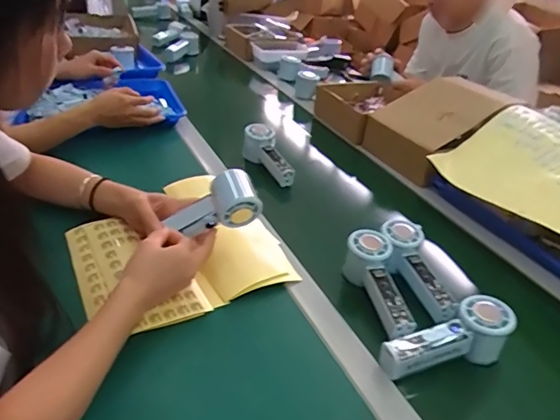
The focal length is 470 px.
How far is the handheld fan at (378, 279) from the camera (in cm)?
59.5
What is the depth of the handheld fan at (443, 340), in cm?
53.1
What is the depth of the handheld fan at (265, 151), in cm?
87.7
